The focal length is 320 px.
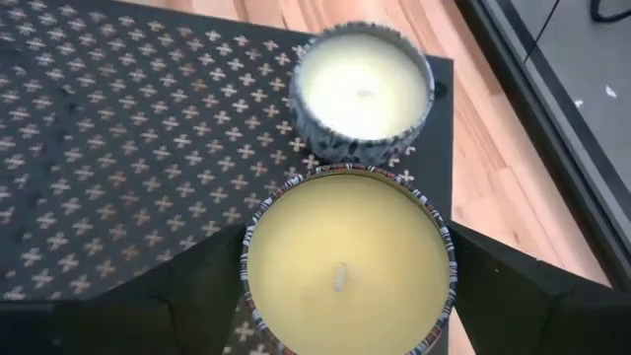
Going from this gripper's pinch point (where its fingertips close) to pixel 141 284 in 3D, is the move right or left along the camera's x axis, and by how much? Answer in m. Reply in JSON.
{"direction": "left", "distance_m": 0.044}

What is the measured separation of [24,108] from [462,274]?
0.676 feet

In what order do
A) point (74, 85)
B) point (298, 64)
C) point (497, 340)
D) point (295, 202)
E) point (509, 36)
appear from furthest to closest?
1. point (509, 36)
2. point (74, 85)
3. point (298, 64)
4. point (295, 202)
5. point (497, 340)

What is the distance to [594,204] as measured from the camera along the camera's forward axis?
0.29m

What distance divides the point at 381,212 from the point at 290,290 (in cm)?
3.9

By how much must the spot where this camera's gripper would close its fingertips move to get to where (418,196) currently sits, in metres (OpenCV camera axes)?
(0.024, -0.013, -0.006)

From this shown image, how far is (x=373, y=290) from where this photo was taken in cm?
9.5

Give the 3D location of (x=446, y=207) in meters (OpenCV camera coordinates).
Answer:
(0.065, 0.014, 0.155)

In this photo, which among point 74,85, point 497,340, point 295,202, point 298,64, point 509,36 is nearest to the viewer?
point 497,340

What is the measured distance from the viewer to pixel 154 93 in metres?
0.16

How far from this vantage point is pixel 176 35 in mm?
175

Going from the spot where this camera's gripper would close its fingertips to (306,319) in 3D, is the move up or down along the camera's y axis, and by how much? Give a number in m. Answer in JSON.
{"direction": "down", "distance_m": 0.021}

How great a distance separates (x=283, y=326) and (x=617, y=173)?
170.4cm

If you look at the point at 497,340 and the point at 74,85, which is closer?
the point at 497,340

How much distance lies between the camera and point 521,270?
0.228 feet

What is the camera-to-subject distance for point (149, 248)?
0.14 meters

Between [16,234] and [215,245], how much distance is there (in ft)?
0.40

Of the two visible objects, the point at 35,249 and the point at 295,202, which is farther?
the point at 35,249

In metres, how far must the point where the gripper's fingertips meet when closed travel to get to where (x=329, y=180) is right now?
0.02

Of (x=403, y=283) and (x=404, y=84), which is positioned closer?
(x=403, y=283)

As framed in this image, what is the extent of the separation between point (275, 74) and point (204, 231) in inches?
3.51

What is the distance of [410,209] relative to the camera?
4.13 inches

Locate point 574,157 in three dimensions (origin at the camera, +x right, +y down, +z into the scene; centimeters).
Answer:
(24.9, -2.2, 30.1)

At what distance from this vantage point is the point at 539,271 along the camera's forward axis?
6.9 centimetres

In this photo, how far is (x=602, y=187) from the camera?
29.6cm

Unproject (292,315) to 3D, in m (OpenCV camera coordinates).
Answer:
(-0.006, 0.038, 0.090)

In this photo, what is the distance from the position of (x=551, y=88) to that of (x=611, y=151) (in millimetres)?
346
